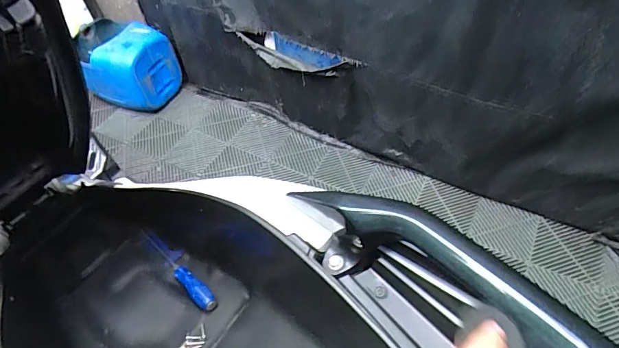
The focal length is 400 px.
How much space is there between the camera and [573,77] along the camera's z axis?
939 millimetres

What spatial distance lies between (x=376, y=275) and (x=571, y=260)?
1182 mm

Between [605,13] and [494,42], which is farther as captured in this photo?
[494,42]

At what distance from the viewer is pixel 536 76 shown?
38.76 inches

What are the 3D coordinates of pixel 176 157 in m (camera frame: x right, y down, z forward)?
(-0.578, -0.070, 1.720)

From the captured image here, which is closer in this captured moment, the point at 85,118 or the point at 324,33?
the point at 85,118

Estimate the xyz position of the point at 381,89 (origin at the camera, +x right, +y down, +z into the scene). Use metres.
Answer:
(0.234, -0.277, 1.296)

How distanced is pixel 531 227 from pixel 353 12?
0.93 metres

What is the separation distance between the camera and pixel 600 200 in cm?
119.2

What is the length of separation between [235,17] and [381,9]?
570 mm

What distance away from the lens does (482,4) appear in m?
0.92

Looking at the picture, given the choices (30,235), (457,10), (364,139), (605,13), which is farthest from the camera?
(364,139)

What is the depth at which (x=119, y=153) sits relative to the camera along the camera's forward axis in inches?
67.34

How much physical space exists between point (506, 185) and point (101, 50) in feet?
5.59

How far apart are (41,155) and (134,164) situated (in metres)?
1.07

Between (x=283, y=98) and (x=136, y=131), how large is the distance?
701 mm

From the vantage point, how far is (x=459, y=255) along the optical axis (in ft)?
1.13

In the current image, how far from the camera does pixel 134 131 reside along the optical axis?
1.78 meters

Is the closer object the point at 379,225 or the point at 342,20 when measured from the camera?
the point at 379,225

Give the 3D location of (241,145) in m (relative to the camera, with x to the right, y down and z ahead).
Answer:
(-0.291, -0.123, 1.710)

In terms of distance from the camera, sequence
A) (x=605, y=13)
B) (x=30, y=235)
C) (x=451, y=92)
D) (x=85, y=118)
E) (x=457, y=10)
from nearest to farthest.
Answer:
(x=85, y=118), (x=30, y=235), (x=605, y=13), (x=457, y=10), (x=451, y=92)

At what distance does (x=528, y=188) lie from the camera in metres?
1.31

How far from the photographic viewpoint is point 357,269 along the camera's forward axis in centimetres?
42.7
